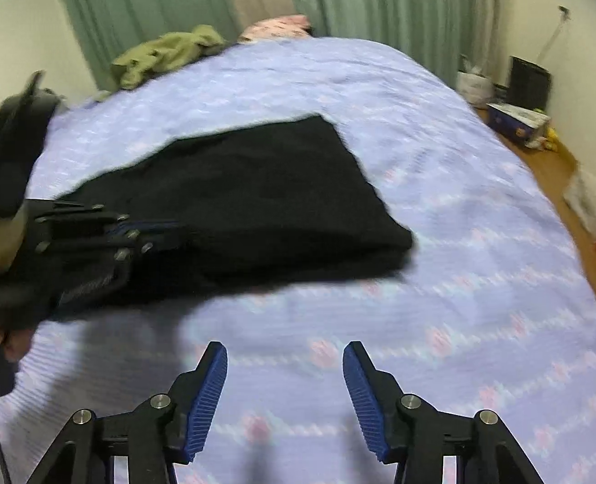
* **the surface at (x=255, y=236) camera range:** 231 millimetres
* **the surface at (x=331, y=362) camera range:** 177 millimetres
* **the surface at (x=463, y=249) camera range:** 233 millimetres
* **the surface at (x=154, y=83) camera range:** 823 millimetres
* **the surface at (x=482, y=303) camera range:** 195 millimetres
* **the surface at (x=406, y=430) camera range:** 59 millimetres
